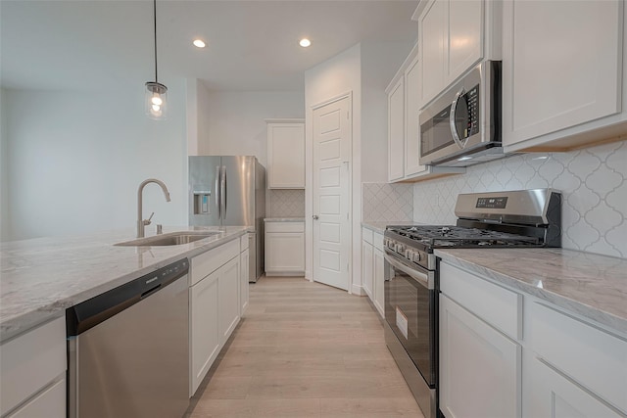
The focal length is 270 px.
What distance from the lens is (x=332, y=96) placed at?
12.1ft

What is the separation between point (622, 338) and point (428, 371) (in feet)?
3.16

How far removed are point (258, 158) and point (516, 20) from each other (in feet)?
13.5

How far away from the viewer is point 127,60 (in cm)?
383

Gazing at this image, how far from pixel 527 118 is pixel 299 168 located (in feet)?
11.4

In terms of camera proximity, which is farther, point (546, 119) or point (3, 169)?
point (3, 169)

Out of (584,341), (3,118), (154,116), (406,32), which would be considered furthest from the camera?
(3,118)

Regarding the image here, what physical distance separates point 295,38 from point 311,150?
1395 mm

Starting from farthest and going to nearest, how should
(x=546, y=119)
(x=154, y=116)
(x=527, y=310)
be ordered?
(x=154, y=116) → (x=546, y=119) → (x=527, y=310)

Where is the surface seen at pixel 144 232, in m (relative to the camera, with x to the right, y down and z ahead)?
(-1.20, 0.17, 1.90)

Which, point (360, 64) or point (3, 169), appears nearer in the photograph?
point (360, 64)

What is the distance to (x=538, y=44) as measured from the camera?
3.37 ft

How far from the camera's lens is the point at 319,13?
2.84 meters

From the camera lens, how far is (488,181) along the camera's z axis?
178 cm

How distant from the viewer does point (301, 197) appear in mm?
4715

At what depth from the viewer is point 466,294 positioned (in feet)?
3.44

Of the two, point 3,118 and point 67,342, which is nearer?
point 67,342

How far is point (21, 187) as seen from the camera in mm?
4805

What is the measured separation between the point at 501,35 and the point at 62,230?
670 cm

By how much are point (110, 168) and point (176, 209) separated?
1473 millimetres

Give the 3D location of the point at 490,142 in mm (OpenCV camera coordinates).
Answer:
(848, -319, 1283)

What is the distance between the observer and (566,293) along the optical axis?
63cm

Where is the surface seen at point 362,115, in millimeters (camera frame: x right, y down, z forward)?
(618, -1175, 3342)
